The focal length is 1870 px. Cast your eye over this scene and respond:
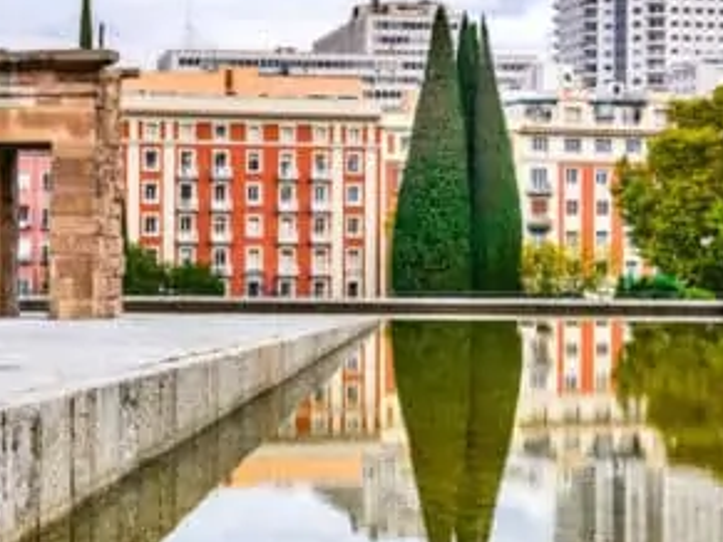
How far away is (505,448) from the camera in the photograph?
15.0m

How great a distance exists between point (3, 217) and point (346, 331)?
6.50 metres

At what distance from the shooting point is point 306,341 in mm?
25800

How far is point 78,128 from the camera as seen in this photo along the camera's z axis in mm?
30914

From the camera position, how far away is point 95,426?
1108cm

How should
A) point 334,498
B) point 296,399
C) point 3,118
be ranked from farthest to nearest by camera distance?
1. point 3,118
2. point 296,399
3. point 334,498

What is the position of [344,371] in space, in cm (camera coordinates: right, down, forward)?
(-25, 139, 2603)

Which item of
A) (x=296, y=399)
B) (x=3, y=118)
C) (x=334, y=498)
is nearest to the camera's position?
(x=334, y=498)

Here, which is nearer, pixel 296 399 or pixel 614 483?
pixel 614 483

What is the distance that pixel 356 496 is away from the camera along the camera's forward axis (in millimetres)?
11808

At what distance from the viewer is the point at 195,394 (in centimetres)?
1537

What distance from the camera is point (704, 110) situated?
7288 cm

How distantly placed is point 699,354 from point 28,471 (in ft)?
77.2

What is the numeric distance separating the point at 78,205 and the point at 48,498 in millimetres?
21807

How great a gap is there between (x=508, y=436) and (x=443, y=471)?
287cm

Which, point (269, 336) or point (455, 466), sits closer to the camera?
point (455, 466)

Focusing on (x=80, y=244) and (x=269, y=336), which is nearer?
(x=269, y=336)

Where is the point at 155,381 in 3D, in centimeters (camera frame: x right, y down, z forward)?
(-146, 79, 1327)

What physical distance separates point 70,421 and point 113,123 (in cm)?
2251

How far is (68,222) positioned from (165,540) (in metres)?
22.1

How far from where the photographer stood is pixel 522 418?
17876mm

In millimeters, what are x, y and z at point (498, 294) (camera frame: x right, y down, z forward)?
(5611, 975, 78828)

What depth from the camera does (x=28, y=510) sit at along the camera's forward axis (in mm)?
9303
